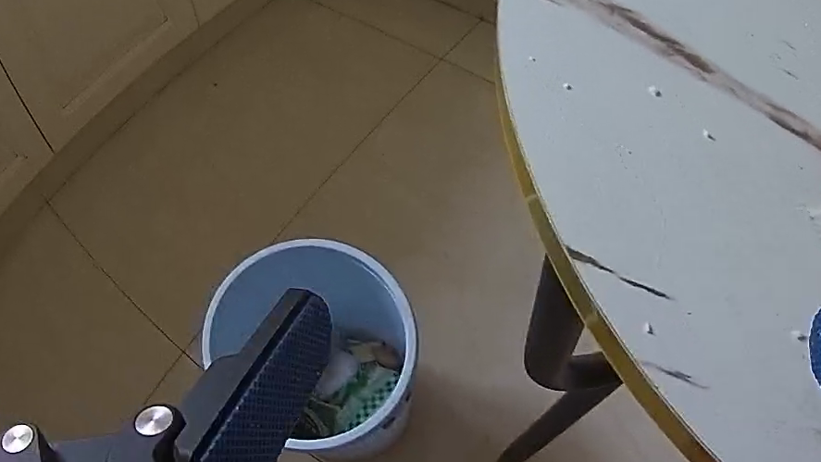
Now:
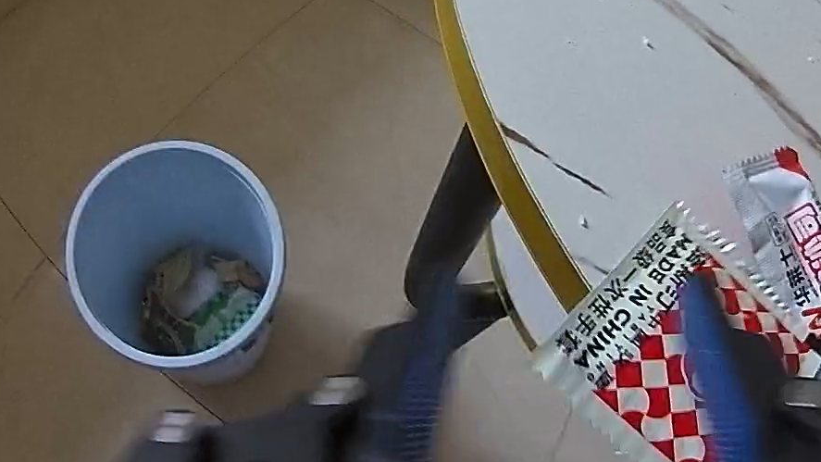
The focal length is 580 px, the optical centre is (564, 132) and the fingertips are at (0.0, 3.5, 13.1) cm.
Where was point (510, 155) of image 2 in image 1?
[577, 275]
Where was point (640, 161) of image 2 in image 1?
[703, 257]
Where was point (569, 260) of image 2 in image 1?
[636, 366]
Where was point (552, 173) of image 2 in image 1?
[618, 287]
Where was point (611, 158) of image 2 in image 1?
[674, 264]
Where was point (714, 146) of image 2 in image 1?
[780, 225]
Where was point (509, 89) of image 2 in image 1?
[573, 213]
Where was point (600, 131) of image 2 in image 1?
[661, 232]
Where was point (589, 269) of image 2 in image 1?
[654, 372]
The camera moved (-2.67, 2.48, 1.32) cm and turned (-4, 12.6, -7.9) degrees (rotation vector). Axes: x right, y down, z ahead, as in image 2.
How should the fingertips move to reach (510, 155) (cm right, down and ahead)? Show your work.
Match in image 1: (577, 275)
Lens distortion: small
With the camera's turn undone = (577, 275) rotated by (4, -12.6, 7.9) degrees = (432, 227)
Disparity in x = 432 - 510 = -78 px
Pixels from centre = 432 - 564 = -132 px
Depth = (focal length * move right - pixels from centre * move ahead) / disparity = (580 * (-2.67) - (-132) * 1.32) / (-78) = (-1548.6 - (-174.24)) / (-78) = -1374.36 / (-78) = 17.6 cm
Right of the camera = (x - centre x) * depth / focal length = (510 - 564) * 17.6 / 580 = -1.6 cm
Down from the camera = (y - centre y) * depth / focal length = (155 - 132) * 17.6 / 580 = 0.7 cm
Offset = (right, down, depth) - fingertips = (-1.6, 0.7, 17.6) - (0.0, 3.5, 13.1) = (-1.6, -2.8, 4.5) cm
Between the fingers? no
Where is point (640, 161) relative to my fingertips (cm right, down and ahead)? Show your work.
Match in image 1: (703, 257)
Lens distortion: small
With the camera's turn undone = (703, 257) rotated by (4, -12.6, 7.9) degrees = (557, 221)
Disparity in x = 557 - 640 = -83 px
Pixels from centre = 557 - 564 = -7 px
Depth = (focal length * move right - pixels from centre * move ahead) / disparity = (580 * (-2.67) - (-7) * 1.32) / (-83) = (-1548.6 - (-9.24)) / (-83) = -1539.36 / (-83) = 18.5 cm
Right of the camera = (x - centre x) * depth / focal length = (640 - 564) * 18.5 / 580 = 2.4 cm
Down from the camera = (y - centre y) * depth / focal length = (161 - 132) * 18.5 / 580 = 0.9 cm
Offset = (right, down, depth) - fingertips = (2.4, 0.9, 18.5) - (0.0, 3.5, 13.1) = (2.4, -2.6, 5.4) cm
Between the fingers? no
